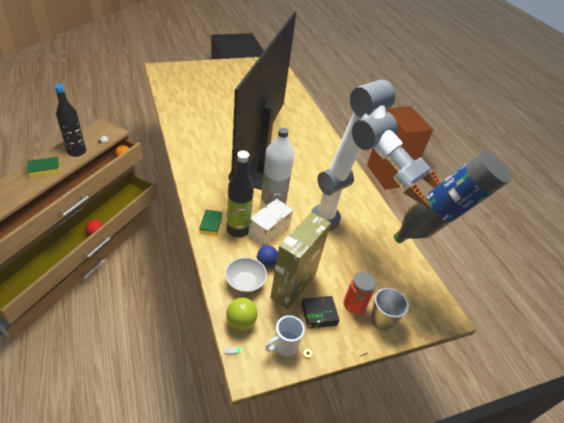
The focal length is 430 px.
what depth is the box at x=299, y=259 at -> It's 1.0 meters away.
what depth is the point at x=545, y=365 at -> It's 1.9 meters away.
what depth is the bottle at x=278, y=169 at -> It's 1.3 meters away.
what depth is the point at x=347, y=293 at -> It's 1.2 meters away.
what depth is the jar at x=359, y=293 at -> It's 1.1 meters away.
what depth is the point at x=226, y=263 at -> It's 1.3 meters away.
